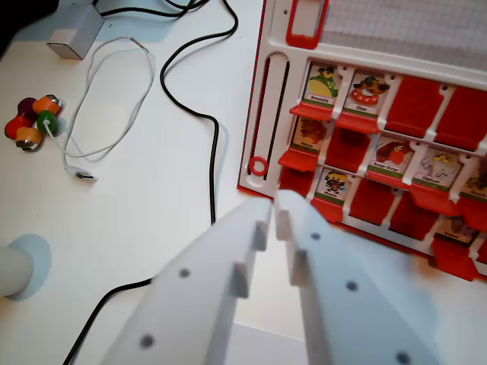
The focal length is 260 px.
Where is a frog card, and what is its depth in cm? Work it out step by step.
Location: (323, 83)
Edges: (308, 81), (339, 88)
Apparent size = √((339 − 308)² + (88 − 81)²) = 32 px
Physical size ≈ 2.4 cm
Distance from the camera = focal length × physical size / apparent size = 260 × 2.4 / 32 = 19.5 cm
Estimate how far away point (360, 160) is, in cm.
20.3
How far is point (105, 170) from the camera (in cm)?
30.9
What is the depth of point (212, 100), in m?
0.321
